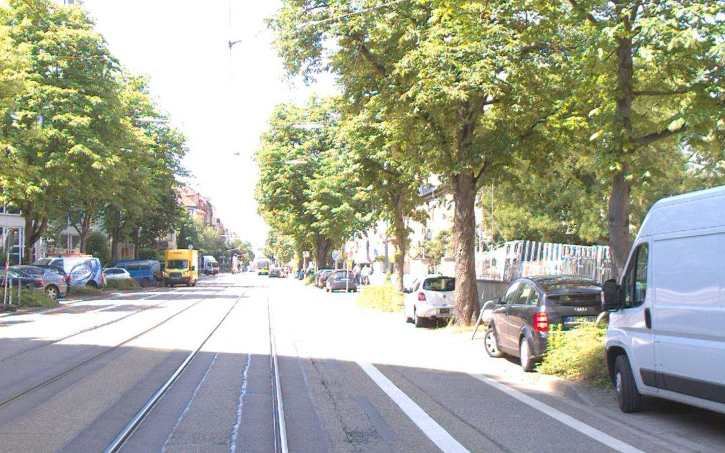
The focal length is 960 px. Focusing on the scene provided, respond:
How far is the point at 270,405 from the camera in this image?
431 inches

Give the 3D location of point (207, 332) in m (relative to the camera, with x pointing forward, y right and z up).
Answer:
(23.31, -3.79, -2.46)

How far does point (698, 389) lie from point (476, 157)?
1413 cm

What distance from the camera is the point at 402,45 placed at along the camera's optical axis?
21666 millimetres

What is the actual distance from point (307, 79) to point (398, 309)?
35.7 feet

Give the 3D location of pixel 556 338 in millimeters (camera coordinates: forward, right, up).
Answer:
(14944, 2955, -1636)

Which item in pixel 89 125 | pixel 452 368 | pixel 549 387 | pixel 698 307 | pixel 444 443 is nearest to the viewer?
pixel 444 443

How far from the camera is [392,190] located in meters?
36.9

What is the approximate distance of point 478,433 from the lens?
32.0 ft

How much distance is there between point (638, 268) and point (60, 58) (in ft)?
126

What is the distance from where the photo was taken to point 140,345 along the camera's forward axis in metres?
19.1

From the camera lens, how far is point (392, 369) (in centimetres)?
1567

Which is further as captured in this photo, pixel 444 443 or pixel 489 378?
pixel 489 378

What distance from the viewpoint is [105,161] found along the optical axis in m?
43.4

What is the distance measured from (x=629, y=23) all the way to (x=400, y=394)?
584 centimetres

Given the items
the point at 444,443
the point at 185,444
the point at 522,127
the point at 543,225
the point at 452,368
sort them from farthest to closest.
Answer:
1. the point at 543,225
2. the point at 522,127
3. the point at 452,368
4. the point at 444,443
5. the point at 185,444

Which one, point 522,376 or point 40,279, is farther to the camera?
point 40,279

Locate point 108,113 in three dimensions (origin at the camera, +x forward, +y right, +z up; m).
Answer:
(44.99, -11.96, 5.12)

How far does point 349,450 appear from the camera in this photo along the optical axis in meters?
8.37

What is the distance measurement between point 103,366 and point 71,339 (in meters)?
5.69

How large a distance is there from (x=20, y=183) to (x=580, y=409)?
28685 mm

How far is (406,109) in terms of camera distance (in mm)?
24919

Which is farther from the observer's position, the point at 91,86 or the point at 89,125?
the point at 91,86
